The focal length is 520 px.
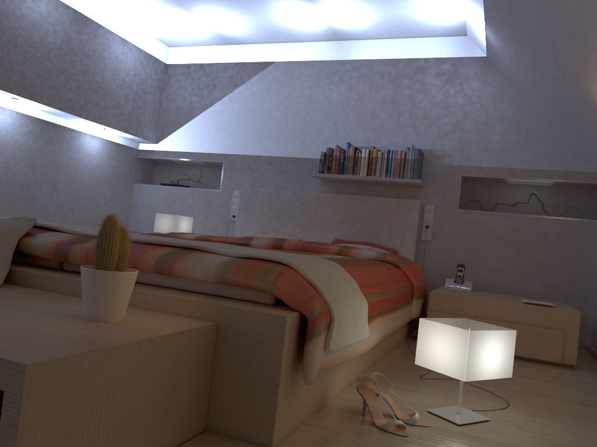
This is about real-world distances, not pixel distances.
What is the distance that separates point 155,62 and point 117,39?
0.55 metres

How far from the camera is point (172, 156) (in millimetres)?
5203

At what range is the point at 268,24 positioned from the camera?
14.6 feet

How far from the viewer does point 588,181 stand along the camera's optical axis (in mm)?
3847

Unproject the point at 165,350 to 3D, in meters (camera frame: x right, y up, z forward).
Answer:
(-0.32, -0.31, 1.25)

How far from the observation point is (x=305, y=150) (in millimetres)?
4687

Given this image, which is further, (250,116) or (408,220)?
(250,116)

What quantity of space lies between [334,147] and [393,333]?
1947 millimetres

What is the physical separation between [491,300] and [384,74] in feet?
7.35

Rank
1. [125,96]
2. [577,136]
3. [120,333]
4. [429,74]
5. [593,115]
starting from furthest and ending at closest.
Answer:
[125,96] > [429,74] > [577,136] > [593,115] > [120,333]

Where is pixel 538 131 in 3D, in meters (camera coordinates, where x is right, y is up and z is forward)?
(1.86, 0.71, 4.00)

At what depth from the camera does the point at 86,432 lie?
3.36 ft

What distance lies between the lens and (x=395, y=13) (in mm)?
3982

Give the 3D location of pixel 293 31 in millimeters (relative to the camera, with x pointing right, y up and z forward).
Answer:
(-44, 1692, 4539)

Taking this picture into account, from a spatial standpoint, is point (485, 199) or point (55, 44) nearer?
point (55, 44)

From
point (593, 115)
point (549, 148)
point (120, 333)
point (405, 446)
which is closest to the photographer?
point (120, 333)

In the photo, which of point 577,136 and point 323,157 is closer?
point 577,136

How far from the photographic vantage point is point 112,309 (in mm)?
1304

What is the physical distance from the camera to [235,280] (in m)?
1.56

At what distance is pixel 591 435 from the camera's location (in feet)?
5.91

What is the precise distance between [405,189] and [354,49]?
1349 mm

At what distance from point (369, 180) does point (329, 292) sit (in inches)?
107

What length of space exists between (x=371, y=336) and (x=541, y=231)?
8.11ft
